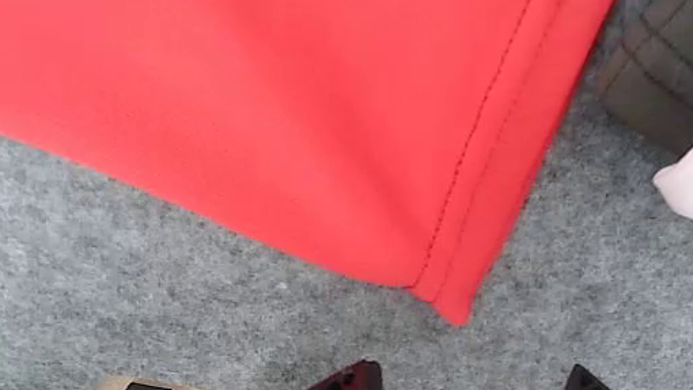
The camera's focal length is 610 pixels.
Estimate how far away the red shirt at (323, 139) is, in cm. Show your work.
True size ~ 13.8 cm
Opposite edges: (15, 139), (552, 139)
Size in pixels = 552 - 15 = 537 px
Depth = focal length * true size / size in pixels = 610 * 13.8 / 537 = 15.7 cm
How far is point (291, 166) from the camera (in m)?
0.156
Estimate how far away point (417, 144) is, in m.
0.156
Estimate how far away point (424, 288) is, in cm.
17.2
